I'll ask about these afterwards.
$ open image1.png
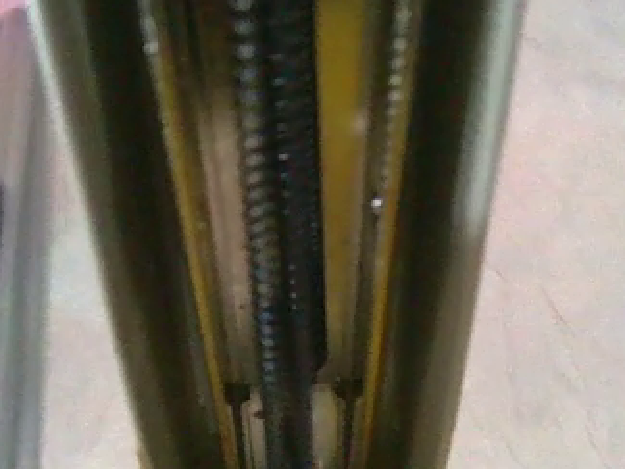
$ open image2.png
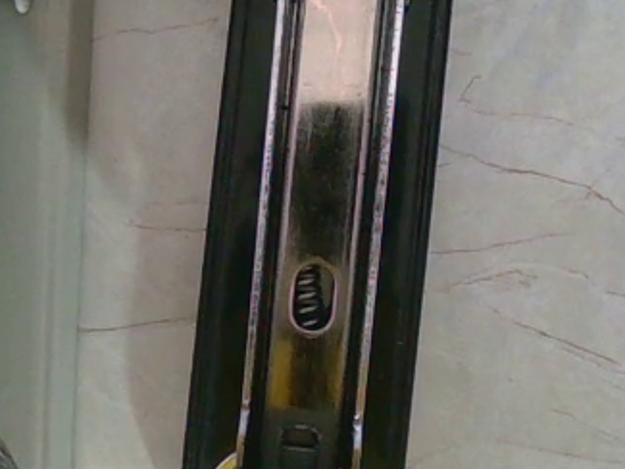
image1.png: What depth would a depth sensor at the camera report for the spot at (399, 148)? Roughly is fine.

~6 centimeters.

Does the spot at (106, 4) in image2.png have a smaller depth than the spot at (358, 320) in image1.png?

No.

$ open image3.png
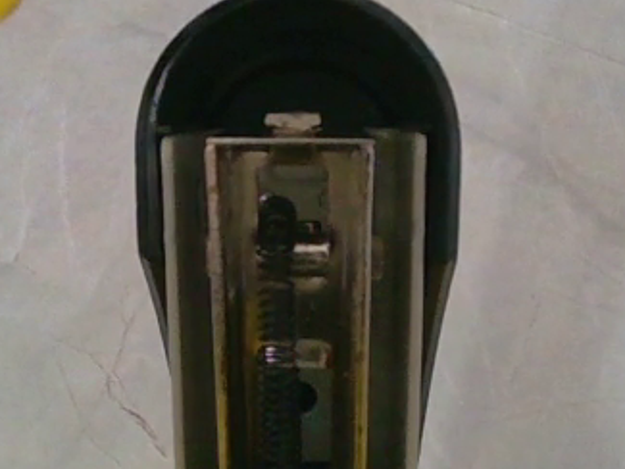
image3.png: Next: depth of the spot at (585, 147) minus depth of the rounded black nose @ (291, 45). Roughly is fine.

~14 centimeters.

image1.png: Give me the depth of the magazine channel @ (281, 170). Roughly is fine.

~5 centimeters.

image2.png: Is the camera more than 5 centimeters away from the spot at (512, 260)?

Yes.

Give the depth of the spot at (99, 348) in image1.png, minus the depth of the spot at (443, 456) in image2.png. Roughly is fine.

26 centimeters.

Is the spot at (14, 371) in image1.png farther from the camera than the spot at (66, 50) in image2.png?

Yes.

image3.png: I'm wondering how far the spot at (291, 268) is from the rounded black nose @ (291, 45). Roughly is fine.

~2 centimeters.

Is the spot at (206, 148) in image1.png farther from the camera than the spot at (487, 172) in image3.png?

No.

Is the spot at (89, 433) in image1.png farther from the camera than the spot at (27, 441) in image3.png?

Yes.

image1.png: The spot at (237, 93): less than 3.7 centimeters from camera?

No.

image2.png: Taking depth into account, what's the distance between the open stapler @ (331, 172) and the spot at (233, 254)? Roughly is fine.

~3 centimeters.

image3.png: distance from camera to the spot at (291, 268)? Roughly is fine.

~6 centimeters.

